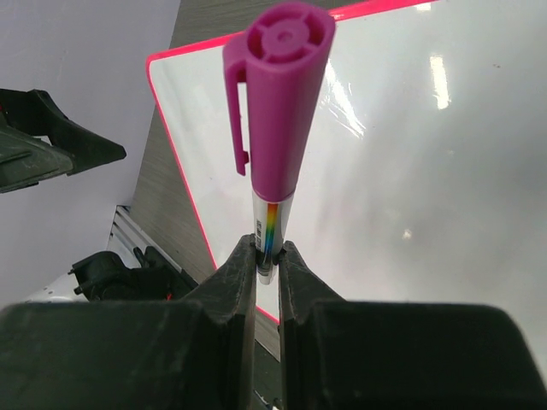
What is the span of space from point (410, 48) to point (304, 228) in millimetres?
146

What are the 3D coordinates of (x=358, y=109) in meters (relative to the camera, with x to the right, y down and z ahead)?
(0.044, -0.050, 0.176)

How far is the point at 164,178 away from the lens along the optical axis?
0.66 metres

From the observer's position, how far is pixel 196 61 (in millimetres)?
240

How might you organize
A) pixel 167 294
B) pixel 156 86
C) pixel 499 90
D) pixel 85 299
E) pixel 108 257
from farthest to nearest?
pixel 167 294, pixel 108 257, pixel 85 299, pixel 156 86, pixel 499 90

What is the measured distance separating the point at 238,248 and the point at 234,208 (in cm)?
20.4

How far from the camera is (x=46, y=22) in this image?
61.1 cm

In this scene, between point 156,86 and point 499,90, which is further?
point 156,86

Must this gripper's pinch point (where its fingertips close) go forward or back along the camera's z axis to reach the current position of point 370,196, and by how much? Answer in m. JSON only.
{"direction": "forward", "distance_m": 0.047}

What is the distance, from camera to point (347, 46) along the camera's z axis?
163mm

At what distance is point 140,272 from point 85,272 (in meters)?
0.09

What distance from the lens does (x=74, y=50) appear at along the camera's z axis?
0.65m

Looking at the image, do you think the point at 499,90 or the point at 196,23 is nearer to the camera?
the point at 499,90

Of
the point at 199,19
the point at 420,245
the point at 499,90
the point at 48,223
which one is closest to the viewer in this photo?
the point at 499,90

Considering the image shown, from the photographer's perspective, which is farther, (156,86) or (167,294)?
(167,294)

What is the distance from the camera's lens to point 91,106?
0.70 m

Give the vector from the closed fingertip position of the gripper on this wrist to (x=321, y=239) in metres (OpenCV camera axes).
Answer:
(0.038, 0.008, 0.100)

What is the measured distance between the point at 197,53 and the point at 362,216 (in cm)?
16.0

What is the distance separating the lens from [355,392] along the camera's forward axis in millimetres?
30

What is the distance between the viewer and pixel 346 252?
235 mm

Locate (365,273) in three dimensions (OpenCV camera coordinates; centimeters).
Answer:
(6.3, 4.8, 23.1)

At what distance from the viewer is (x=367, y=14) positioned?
0.15 meters

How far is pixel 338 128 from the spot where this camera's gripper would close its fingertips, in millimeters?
83

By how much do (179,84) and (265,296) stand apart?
9.38 inches

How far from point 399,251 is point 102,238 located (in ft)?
2.61

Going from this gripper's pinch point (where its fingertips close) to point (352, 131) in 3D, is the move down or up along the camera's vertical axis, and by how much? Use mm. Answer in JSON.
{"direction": "up", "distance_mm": 58}

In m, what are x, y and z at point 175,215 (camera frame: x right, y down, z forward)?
(-0.183, 0.020, 0.617)
